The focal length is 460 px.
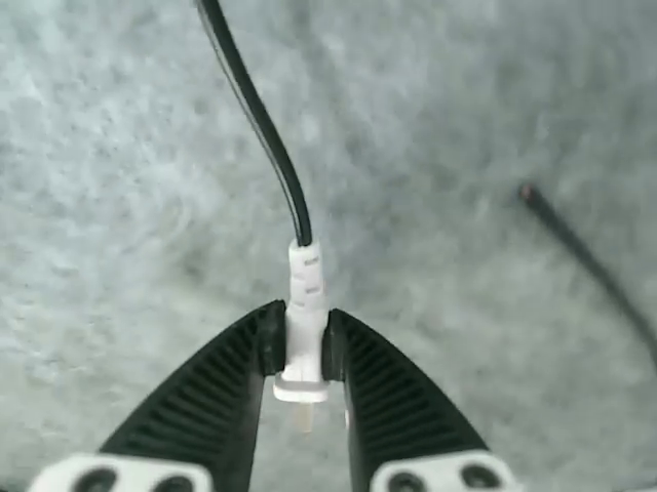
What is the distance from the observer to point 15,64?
11.4 cm

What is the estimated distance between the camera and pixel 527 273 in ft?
0.47

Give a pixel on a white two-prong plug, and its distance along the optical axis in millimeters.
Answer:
(304, 344), 123 millimeters

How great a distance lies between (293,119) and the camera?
11.7 cm

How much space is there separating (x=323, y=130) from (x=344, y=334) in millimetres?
52

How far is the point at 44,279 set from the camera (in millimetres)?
160

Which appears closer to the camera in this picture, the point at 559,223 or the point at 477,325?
the point at 559,223

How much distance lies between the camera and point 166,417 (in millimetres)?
87

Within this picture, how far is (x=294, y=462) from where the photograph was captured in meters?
0.22

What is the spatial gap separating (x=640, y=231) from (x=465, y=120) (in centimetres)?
6.1

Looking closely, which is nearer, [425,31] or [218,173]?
[425,31]

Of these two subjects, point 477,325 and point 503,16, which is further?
point 477,325

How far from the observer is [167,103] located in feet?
0.38

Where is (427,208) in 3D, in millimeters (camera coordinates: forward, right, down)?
(130, 29, -9)

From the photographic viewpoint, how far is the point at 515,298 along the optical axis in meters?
0.15

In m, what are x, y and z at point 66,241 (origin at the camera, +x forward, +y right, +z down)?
(0.148, -0.082, 0.000)

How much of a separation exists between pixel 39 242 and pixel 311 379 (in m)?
0.10
